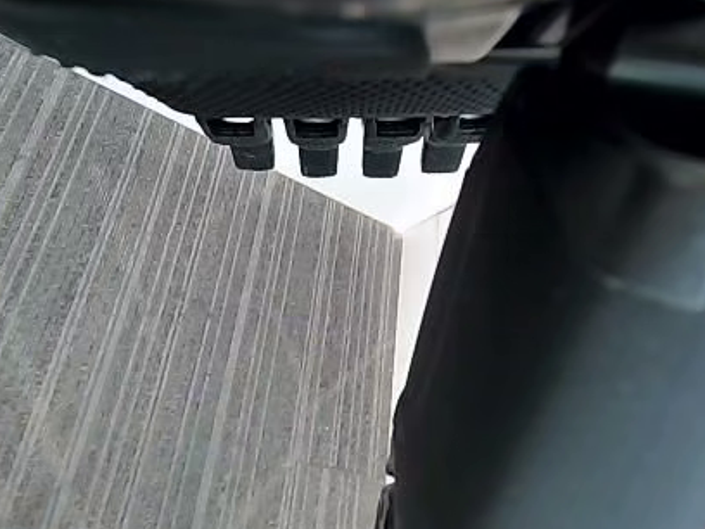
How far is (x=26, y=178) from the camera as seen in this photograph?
61.2cm

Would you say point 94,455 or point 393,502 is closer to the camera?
point 393,502

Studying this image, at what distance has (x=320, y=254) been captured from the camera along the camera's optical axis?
840 mm

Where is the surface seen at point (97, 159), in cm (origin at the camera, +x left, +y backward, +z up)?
(34.0, -67.0, 14.0)

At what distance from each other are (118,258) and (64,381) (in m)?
0.162

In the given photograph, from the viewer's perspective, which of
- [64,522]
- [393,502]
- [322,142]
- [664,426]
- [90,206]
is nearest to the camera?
[664,426]

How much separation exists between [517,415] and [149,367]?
2.136ft

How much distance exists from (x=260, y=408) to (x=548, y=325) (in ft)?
2.282

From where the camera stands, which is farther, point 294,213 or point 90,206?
point 294,213

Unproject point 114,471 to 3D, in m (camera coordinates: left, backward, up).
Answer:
(0.269, -0.573, -0.233)

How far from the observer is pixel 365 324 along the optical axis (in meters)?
0.852

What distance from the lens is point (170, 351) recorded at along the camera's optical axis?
65.1 cm

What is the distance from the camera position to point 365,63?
2.24 inches

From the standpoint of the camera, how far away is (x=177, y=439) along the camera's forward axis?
0.623 meters

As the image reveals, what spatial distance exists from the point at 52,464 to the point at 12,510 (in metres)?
0.053

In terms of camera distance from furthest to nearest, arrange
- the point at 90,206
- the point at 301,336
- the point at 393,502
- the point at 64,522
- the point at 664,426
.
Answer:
1. the point at 301,336
2. the point at 90,206
3. the point at 64,522
4. the point at 393,502
5. the point at 664,426

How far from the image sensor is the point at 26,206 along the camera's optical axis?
60.2cm

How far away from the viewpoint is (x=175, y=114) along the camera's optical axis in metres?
0.757

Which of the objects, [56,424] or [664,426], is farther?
[56,424]

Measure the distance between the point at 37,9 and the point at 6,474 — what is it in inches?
24.27

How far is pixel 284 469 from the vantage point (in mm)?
693

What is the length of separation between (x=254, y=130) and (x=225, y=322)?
631mm

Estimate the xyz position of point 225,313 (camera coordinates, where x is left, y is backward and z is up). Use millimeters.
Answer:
(178, -710, -68)
